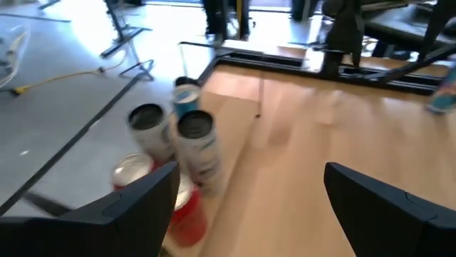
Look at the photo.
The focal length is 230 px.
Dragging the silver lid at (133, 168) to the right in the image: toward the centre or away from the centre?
toward the centre
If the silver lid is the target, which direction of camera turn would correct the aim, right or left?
left
